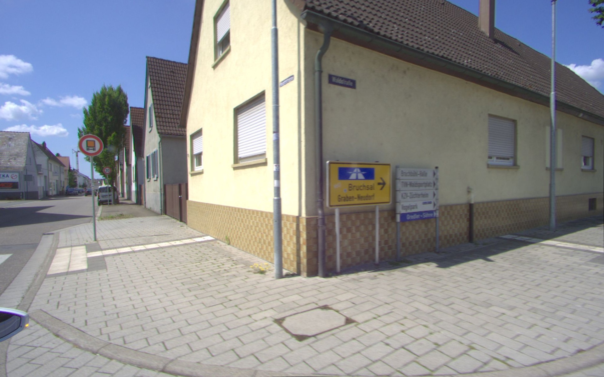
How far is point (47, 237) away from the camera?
9.83 meters

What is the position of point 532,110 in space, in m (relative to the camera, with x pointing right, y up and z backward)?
(6.86, 2.41, -9.21)

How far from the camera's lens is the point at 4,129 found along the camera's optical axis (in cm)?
4383

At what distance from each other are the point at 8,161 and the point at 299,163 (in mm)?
54190

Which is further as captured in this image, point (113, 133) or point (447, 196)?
point (113, 133)

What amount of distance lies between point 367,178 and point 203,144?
20.5 feet

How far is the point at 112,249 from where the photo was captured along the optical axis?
24.6 ft

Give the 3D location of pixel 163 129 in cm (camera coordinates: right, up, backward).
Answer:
(-732, 329, -1631)

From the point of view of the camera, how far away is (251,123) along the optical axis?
6.69 m

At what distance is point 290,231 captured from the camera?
5.10m

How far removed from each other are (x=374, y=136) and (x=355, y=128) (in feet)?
1.43

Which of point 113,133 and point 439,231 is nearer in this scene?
point 439,231

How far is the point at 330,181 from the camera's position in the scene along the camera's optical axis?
4711 millimetres

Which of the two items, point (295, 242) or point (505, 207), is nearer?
point (295, 242)

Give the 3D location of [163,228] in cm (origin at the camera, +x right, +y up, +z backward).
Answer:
(-489, -117, -1089)

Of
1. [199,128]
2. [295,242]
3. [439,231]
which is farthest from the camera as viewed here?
[199,128]

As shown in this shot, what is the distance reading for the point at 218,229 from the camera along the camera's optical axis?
8.32m

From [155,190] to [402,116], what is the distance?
1686 cm

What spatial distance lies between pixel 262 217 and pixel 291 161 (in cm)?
149

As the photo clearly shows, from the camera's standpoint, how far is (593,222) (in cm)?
1081

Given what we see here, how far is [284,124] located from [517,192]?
7338 mm

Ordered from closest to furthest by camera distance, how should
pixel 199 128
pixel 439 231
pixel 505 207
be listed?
pixel 439 231 → pixel 505 207 → pixel 199 128

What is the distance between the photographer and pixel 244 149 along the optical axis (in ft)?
23.3
